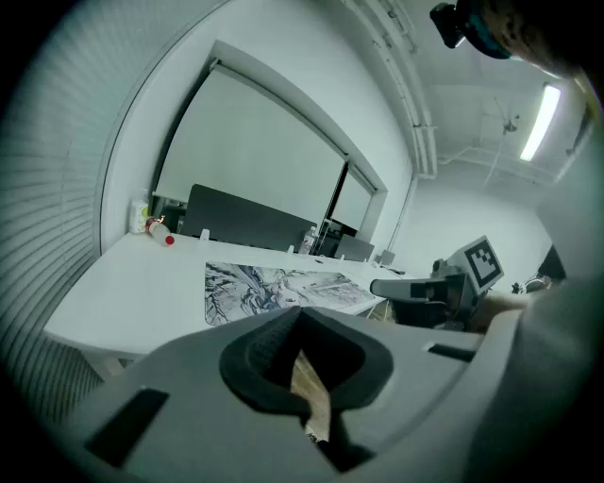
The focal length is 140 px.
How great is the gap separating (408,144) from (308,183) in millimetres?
2144

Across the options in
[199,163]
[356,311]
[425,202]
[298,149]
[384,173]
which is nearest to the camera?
[356,311]

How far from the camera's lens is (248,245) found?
77.9 centimetres

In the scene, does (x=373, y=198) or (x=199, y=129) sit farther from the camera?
(x=373, y=198)

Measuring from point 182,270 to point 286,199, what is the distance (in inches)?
31.83

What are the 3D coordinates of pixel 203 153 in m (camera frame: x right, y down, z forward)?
(-0.515, -0.462, 0.601)

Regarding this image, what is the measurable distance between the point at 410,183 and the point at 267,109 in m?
3.019

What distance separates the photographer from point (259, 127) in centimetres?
71.5

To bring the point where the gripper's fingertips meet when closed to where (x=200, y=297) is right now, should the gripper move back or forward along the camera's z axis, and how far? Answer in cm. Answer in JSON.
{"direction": "forward", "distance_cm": 19.1}

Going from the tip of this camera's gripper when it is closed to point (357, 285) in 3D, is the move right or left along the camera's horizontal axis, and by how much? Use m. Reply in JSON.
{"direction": "right", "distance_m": 0.338}

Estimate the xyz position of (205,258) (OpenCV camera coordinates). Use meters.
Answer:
(-0.359, 0.072, 0.477)

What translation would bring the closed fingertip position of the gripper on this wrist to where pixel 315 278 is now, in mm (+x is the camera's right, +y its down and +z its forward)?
(69, 143, 593)

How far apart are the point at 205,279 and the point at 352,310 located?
53.2cm

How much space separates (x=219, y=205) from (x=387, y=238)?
2608 millimetres

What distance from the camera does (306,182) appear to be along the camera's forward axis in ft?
3.501

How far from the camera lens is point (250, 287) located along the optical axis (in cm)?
43.7

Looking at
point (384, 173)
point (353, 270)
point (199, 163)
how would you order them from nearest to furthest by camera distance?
point (199, 163), point (353, 270), point (384, 173)

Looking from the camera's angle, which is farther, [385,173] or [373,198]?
[373,198]

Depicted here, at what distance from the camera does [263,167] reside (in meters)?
0.833

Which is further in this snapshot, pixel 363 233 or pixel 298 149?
pixel 363 233

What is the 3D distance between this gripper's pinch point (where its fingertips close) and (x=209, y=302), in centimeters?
31.9

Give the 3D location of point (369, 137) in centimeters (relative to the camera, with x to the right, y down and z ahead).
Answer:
(67.3, -100.4, 113.1)

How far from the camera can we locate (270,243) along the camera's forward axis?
85.4 cm

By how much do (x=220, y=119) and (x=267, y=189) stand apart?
507mm

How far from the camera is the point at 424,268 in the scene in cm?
230.7

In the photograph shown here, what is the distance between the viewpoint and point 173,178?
55.4cm

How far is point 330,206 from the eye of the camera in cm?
146.5
